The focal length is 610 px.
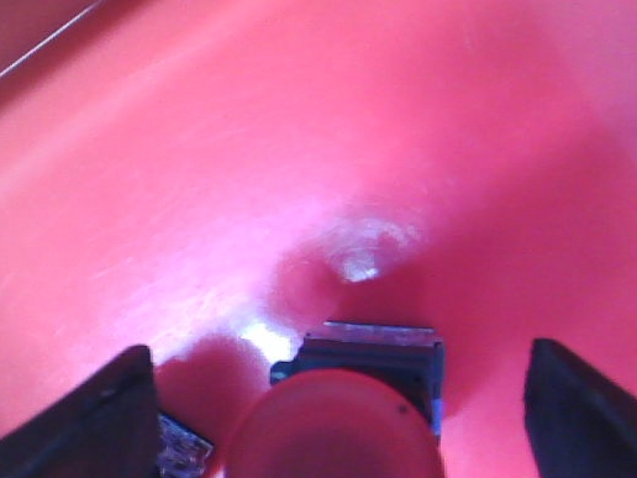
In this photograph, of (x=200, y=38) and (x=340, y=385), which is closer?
(x=340, y=385)

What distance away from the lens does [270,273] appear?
178 mm

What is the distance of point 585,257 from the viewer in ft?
0.531

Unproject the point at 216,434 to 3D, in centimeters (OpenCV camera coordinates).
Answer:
(-3.0, 5.7, 18.3)

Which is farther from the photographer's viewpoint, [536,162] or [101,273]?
[101,273]

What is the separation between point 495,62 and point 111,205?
0.389ft

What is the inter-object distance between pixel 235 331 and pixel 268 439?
0.085 meters

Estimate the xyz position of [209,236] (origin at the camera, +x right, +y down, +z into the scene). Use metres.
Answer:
(-0.032, -0.001, 0.181)

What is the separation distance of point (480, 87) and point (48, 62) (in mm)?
126

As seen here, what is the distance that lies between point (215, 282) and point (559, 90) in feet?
0.362

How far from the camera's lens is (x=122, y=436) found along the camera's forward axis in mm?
99

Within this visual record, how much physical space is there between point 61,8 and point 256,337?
106mm

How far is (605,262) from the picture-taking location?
161 millimetres

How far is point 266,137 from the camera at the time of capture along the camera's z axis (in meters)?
0.176

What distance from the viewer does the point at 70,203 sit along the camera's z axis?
188 mm

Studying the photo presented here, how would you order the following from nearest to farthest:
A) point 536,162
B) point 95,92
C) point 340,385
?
1. point 340,385
2. point 536,162
3. point 95,92

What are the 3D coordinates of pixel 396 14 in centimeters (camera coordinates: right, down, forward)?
(2.2, -6.2, 16.7)

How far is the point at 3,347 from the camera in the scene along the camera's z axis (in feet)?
0.636

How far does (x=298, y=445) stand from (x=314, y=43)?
0.116m

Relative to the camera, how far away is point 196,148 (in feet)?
0.589

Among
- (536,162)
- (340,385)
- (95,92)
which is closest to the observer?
(340,385)

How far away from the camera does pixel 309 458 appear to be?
0.311ft

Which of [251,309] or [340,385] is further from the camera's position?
[251,309]
